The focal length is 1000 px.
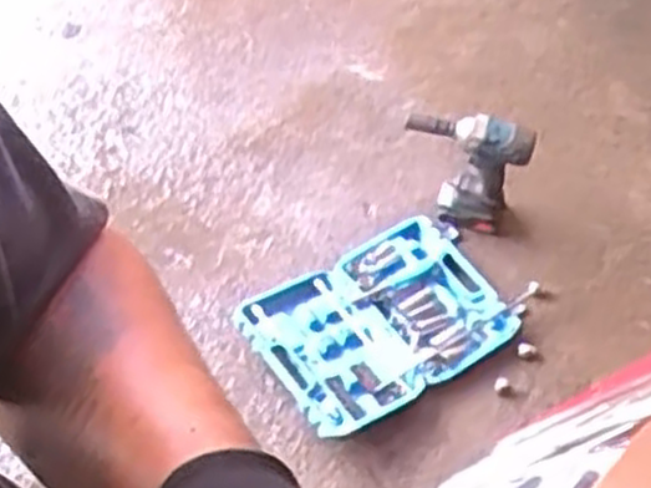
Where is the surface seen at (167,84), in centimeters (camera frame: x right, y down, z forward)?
(-29.7, -30.2, 189.9)

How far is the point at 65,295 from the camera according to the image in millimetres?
383

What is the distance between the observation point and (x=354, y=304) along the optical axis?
162.9cm

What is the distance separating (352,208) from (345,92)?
282mm

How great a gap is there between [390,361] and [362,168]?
1.484 feet

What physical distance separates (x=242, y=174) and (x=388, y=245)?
0.31 metres

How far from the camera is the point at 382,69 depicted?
6.415 ft

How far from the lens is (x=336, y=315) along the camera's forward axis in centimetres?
160.4

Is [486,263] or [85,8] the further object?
[85,8]

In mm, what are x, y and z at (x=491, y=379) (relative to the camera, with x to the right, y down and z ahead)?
(259, 211, 1553)

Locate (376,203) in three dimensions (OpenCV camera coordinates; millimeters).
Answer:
(92, -73, 1799)

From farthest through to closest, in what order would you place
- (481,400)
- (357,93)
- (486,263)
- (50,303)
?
1. (357,93)
2. (486,263)
3. (481,400)
4. (50,303)

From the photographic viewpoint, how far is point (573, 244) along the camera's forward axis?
1741mm

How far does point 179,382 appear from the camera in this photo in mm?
359

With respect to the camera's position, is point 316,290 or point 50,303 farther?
point 316,290

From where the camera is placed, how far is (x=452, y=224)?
173.9 centimetres

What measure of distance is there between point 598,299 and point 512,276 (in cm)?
15.2

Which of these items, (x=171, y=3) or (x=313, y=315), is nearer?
(x=313, y=315)

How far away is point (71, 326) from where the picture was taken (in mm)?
376

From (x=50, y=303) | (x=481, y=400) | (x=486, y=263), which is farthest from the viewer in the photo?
(x=486, y=263)

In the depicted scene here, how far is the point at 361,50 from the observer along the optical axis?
6.549 feet

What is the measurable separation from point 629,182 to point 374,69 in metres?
0.53

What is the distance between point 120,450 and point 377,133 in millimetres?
1570
